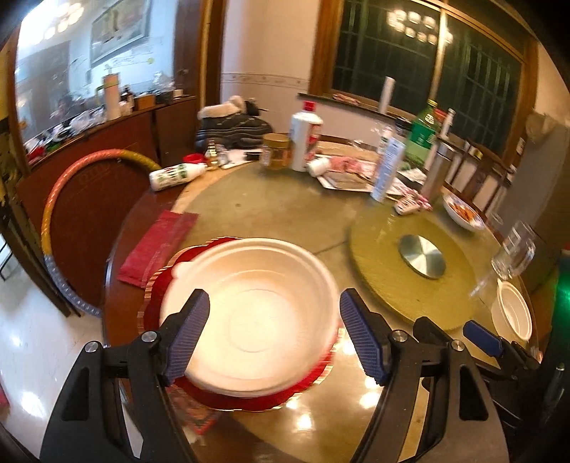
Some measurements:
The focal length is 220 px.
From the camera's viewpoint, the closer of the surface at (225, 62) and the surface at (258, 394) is the surface at (258, 394).
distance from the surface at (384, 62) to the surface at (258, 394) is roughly 187.1 centimeters
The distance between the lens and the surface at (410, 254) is 35.8 centimeters.
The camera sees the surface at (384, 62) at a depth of 109.0 centimeters.
